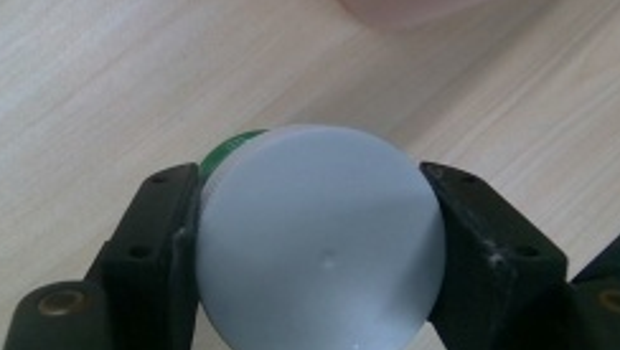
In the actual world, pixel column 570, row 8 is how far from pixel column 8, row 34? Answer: 22.7 centimetres.
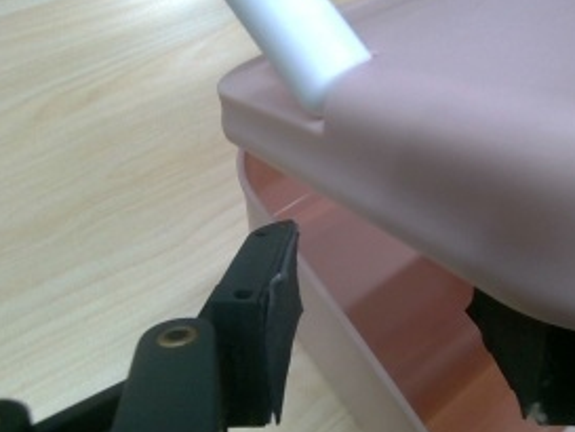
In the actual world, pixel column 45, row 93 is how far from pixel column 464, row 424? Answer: 34.3 centimetres.
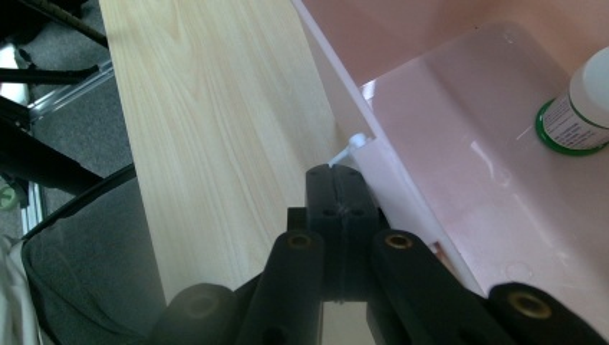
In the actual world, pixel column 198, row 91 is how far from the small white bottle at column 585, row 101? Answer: 26.0 centimetres.
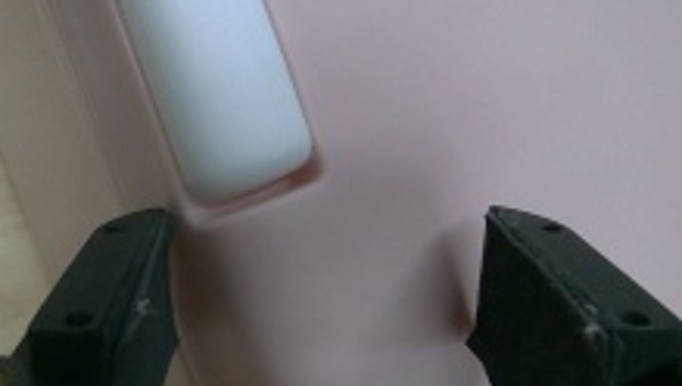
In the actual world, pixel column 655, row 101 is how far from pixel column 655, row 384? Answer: 10.3 centimetres.
